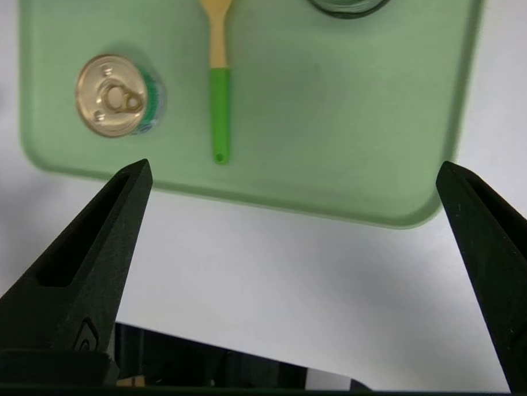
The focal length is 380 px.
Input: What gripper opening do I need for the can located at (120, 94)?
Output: 7.2 cm
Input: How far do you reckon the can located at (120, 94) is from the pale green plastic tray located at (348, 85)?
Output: 17.9 cm
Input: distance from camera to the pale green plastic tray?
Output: 28.6 cm
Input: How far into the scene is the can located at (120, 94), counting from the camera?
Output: 29.8 cm
